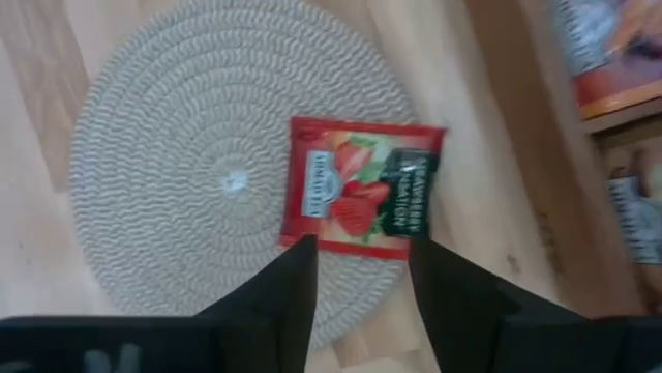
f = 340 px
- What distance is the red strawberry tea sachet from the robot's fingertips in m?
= 0.060
